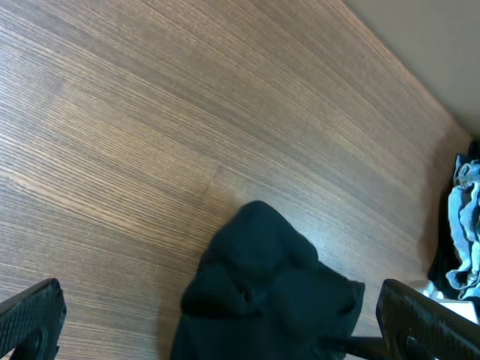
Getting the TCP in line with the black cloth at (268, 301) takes 5 cm right and 20 cm down.
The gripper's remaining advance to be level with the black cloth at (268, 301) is 18 cm.
